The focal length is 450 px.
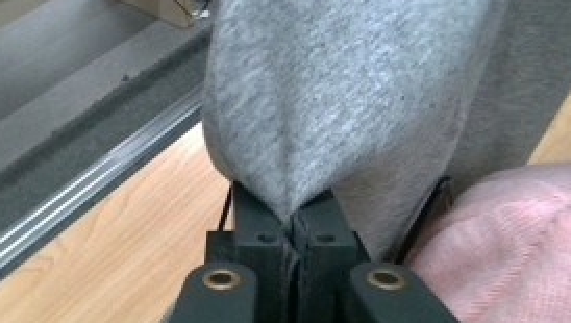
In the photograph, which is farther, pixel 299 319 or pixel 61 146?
pixel 61 146

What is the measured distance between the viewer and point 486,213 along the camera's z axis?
16.5 centimetres

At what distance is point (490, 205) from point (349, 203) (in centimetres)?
6.2

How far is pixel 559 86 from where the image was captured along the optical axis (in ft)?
0.626

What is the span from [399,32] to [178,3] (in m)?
1.630

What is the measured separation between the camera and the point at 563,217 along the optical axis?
14.7 centimetres

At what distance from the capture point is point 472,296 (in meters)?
0.151

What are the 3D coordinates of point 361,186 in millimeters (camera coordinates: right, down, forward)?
(21, 7, 129)

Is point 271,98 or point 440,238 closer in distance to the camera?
point 271,98

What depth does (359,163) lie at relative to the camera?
105 mm

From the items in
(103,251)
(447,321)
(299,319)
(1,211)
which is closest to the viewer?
(447,321)

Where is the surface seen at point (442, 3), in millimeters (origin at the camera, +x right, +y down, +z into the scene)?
(33, -34, 102)

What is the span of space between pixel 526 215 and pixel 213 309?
0.414 feet

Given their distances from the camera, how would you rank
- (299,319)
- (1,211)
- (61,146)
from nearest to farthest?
(299,319) → (1,211) → (61,146)

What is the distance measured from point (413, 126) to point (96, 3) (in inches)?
77.16

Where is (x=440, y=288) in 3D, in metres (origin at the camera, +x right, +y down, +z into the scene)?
(0.055, 0.046, 0.167)

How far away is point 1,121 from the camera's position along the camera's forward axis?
133.3cm

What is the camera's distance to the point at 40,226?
1071 mm

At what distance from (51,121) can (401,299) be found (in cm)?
146.8

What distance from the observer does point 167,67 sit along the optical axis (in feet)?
4.887

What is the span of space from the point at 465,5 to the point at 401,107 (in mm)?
26

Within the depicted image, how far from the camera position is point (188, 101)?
4.502ft

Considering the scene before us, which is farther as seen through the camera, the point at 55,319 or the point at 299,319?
the point at 55,319
